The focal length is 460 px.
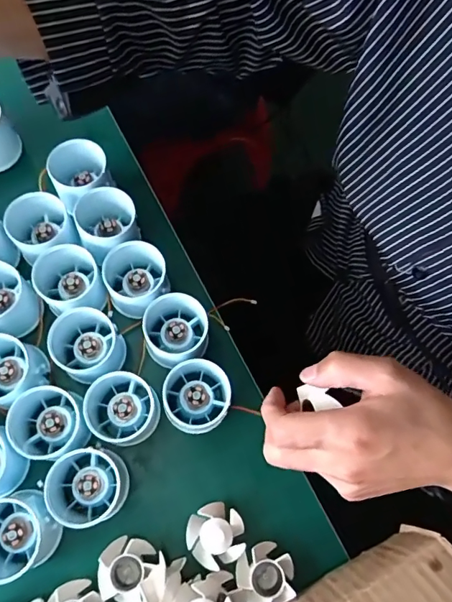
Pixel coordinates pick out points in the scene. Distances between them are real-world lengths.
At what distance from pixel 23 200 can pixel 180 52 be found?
180 mm

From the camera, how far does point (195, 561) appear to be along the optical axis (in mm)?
347

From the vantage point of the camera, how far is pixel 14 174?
477 millimetres

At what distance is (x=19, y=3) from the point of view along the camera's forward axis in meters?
0.270

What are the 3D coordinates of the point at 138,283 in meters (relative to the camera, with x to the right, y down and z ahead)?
(-0.075, -0.015, 0.389)

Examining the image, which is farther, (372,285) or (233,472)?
(372,285)

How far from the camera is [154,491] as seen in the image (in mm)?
368

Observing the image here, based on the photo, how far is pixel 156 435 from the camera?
0.379 m

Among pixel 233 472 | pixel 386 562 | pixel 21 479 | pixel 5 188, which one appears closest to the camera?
pixel 386 562

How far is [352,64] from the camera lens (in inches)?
15.89

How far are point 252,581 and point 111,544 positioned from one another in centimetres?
10.9

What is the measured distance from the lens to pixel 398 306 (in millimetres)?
507

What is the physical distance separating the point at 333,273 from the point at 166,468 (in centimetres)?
32.6

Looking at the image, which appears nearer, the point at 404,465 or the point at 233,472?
the point at 404,465

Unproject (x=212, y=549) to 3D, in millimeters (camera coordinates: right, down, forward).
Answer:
(-10, 186, 343)

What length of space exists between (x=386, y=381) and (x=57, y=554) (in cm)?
27.6

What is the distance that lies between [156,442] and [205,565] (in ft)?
0.320

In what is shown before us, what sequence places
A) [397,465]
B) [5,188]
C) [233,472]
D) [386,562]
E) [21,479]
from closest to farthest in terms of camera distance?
[397,465], [386,562], [21,479], [233,472], [5,188]

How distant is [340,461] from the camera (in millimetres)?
292

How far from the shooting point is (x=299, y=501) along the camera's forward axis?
15.48 inches

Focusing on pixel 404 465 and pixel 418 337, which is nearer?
pixel 404 465

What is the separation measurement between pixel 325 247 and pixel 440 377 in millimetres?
207

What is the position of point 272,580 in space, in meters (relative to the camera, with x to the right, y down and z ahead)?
(0.035, 0.212, 0.350)
